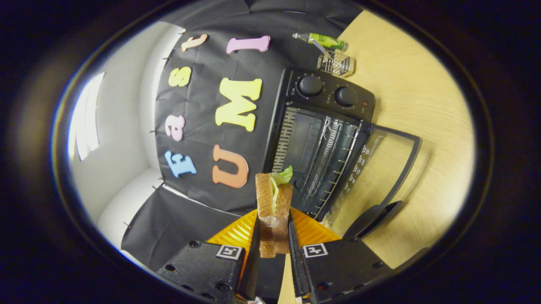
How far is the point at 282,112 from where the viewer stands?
21.1 centimetres

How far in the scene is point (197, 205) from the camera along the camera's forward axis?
1108 mm

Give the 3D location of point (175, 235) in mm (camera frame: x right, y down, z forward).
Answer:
(-898, 818, 812)

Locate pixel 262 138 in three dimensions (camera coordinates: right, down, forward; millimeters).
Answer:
(-68, -130, 824)

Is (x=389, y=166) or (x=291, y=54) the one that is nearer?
(x=389, y=166)

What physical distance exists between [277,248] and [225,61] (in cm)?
107.1

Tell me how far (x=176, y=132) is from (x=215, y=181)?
624 millimetres

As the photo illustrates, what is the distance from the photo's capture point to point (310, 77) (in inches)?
6.54

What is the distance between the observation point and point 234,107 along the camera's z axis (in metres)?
0.798

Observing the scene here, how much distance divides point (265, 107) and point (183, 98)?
744 millimetres

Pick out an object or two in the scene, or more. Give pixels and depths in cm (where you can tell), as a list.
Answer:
- toaster oven [321,139]
- orange plate [313,230]: 8.8 cm
- sandwich [274,211]: 11.8 cm

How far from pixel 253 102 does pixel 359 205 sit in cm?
77.7

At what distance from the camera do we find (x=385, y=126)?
18.5 cm

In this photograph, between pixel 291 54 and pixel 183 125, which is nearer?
pixel 291 54

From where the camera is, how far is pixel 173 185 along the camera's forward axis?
4.105 feet

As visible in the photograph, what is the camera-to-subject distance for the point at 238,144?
0.883 meters

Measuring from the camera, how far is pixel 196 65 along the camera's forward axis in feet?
2.367

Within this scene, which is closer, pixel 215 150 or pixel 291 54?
pixel 291 54
